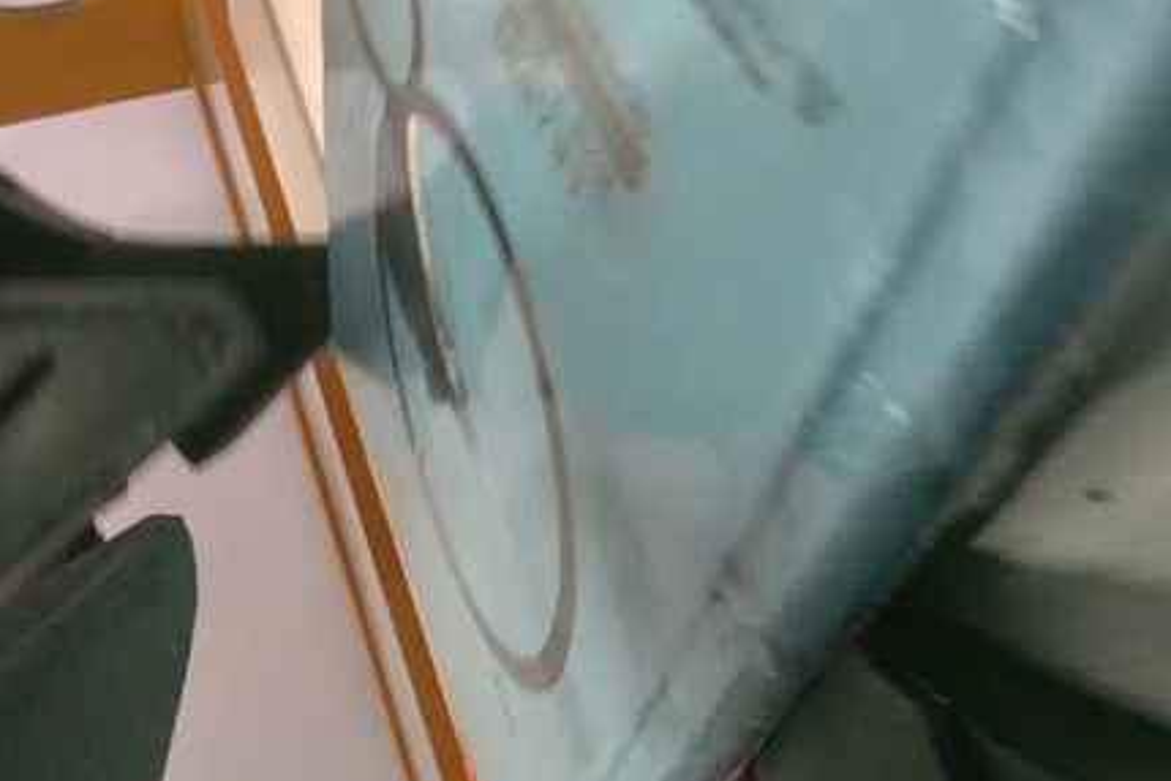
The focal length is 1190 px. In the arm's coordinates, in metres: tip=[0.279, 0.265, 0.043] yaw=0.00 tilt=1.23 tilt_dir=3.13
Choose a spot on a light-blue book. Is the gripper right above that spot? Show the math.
Light-blue book: at (831, 23)
Where the gripper would land: (570, 500)
Error right in the image ~ 0.016 m
Error up in the image ~ 0.078 m
Image right, in the arm's axes = (cos(yaw), sin(yaw)) = (cos(0.00), sin(0.00)) = (1.000, 0.000)
Image up, in the arm's axes = (-sin(yaw), cos(yaw)) = (0.000, 1.000)
Move = error right * image right + error up * image up = 0.016 * (1.000, 0.000) + 0.078 * (0.000, 1.000) = (0.016, 0.078) m
Target = tip + move = (0.279, 0.265) + (0.016, 0.078) = (0.295, 0.343) m
Distance to move = sqrt(0.016**2 + 0.078**2) = 0.080 m
Lined up (within 0.02 m)? 0.080 >= 0.02, so no
